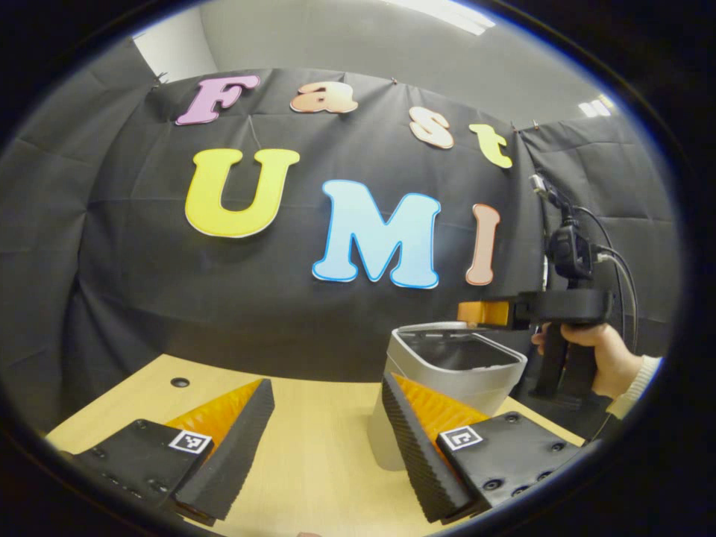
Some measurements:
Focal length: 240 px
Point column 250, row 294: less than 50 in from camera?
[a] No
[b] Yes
[b]
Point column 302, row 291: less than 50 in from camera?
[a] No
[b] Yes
[b]
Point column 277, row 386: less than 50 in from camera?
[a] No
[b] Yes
[b]
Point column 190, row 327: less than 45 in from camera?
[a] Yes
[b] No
[a]
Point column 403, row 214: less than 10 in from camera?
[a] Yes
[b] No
[b]
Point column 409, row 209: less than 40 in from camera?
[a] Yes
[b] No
[a]
